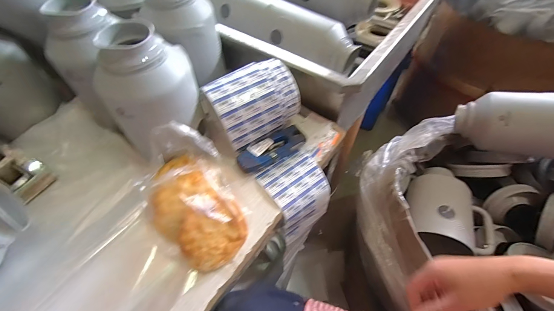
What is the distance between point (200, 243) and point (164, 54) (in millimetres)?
263

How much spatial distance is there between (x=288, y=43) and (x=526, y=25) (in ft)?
2.96

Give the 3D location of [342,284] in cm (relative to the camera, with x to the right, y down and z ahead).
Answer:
(22.3, 44.2, 90.1)

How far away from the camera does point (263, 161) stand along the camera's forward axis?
0.46m

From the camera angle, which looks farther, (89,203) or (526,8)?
(526,8)

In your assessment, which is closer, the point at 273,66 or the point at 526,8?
the point at 273,66

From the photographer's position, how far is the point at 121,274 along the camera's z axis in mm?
357

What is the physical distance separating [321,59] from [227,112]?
0.878 ft

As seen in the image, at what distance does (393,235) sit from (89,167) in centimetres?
59.4

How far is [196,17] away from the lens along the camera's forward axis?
1.526 feet

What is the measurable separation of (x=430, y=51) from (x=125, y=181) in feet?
4.32

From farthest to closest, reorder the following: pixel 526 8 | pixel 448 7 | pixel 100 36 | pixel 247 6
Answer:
pixel 448 7, pixel 526 8, pixel 247 6, pixel 100 36

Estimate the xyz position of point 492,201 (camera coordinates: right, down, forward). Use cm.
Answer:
(49.2, 10.5, 59.8)

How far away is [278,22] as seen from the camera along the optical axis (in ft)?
1.94

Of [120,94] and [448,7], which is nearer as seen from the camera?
[120,94]

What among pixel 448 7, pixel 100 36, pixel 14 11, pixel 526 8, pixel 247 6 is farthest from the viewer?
pixel 448 7

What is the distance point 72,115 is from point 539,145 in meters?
0.93

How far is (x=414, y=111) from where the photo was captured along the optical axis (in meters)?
1.48

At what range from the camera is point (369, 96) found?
0.73 meters

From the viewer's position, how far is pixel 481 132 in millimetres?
582

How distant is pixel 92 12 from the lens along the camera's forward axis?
403 mm

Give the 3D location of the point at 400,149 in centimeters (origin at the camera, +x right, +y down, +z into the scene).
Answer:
(31.8, -1.6, 67.7)

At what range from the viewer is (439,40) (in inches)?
44.28
